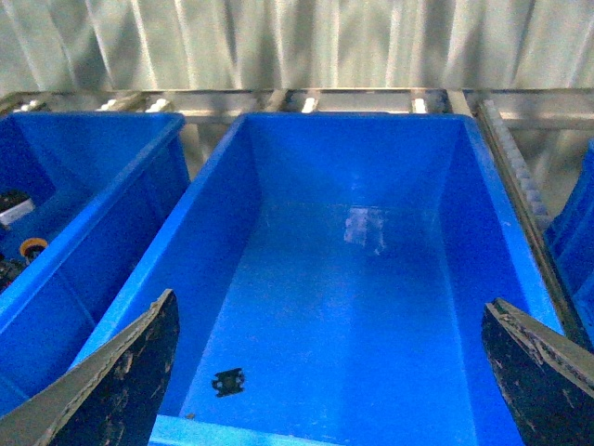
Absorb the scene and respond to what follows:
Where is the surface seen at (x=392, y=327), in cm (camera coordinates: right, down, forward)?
(12.3, 13.0, 47.9)

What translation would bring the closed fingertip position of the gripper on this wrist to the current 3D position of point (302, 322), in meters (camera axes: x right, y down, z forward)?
(-0.002, 0.105, 0.393)

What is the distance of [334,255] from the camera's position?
0.594 meters

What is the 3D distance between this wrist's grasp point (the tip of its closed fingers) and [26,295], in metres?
0.347

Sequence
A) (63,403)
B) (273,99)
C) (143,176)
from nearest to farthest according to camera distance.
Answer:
(63,403) → (143,176) → (273,99)

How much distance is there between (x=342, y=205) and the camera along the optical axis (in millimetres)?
696

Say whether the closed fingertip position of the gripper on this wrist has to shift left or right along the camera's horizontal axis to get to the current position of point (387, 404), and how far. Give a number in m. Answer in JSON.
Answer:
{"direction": "right", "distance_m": 0.090}

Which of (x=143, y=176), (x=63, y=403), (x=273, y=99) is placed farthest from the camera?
(x=273, y=99)

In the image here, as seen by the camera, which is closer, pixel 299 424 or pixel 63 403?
pixel 63 403

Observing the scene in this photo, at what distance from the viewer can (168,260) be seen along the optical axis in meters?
0.377

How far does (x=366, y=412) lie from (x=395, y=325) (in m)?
0.124

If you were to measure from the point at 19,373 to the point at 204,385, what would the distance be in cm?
18.0

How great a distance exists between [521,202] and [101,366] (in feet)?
2.138

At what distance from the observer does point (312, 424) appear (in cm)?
38.9

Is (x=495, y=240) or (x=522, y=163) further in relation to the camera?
(x=522, y=163)

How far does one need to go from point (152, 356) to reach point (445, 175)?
0.628 m

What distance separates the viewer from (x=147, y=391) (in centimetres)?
8.4

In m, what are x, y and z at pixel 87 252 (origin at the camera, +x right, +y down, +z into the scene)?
(-0.233, 0.028, 0.409)

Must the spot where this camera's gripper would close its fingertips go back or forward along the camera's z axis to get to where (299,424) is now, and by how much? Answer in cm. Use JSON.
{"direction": "forward", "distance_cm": 28.9}

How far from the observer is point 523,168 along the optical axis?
26.01 inches

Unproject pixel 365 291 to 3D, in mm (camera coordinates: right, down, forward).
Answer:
(98, 92, 532)

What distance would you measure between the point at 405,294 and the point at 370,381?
14.6cm

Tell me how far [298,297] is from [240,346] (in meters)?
0.108

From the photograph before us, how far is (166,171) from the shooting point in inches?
22.98

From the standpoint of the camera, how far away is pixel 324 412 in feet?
1.305

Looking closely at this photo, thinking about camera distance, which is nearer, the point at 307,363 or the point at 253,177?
the point at 307,363

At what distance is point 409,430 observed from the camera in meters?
0.378
